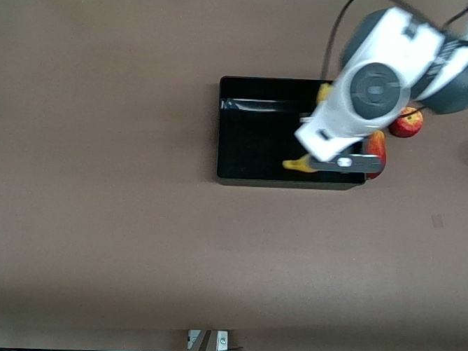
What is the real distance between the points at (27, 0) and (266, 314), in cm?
100.7
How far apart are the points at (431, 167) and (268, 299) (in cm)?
49.7
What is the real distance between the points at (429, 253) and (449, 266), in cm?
4.8
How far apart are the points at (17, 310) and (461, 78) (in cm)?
95.5
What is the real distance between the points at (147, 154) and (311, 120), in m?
0.51
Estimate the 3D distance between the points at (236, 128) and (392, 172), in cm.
38.2
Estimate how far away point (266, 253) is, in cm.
102.4
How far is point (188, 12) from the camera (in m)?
1.22
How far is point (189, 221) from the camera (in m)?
1.04
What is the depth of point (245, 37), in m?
1.20
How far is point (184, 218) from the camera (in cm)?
104.6
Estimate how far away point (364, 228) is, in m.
1.04
